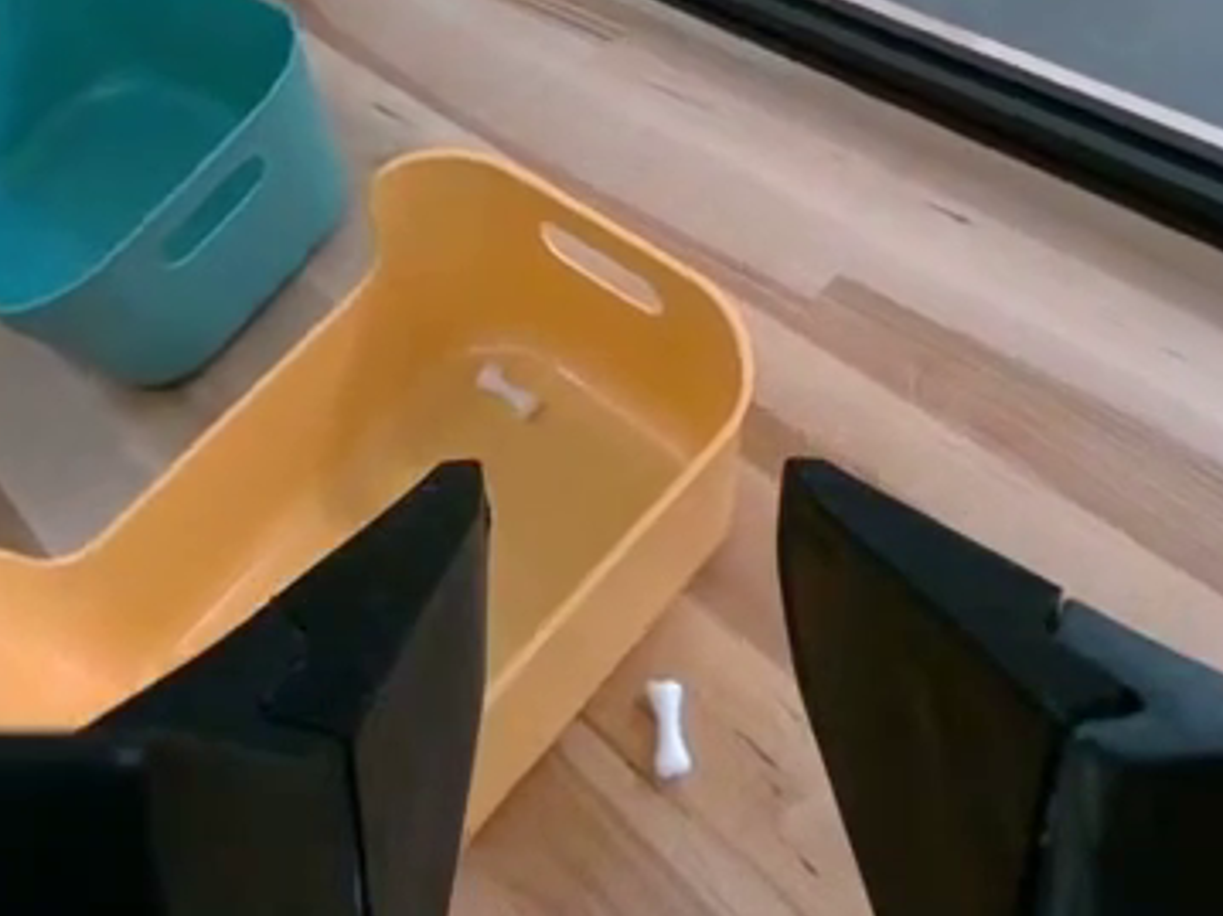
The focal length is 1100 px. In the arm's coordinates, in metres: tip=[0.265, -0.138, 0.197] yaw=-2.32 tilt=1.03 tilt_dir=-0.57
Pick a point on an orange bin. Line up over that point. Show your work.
Orange bin: pixel (529, 349)
Spot straight below the gripper: (830, 878)
Gap right in the image ≈ -0.073 m
Gap up in the image ≈ 0.161 m
Image right, in the arm's axes = (cos(yaw), sin(yaw)) = (cos(-2.32), sin(-2.32)) = (-0.681, -0.732)
Image up, in the arm's axes = (-sin(yaw), cos(yaw)) = (0.732, -0.681)
Move = gap right × image right + gap up × image up = -0.073 × (-0.681, -0.732) + 0.161 × (0.732, -0.681) = (0.168, -0.056) m
Target = tip + move = (0.265, -0.138) + (0.168, -0.056) = (0.433, -0.194) m
Length of the move = √(0.168² + (-0.056)²) = 0.177 m
Already lined up (within 0.02 m)? 0.177 ≥ 0.02, so no
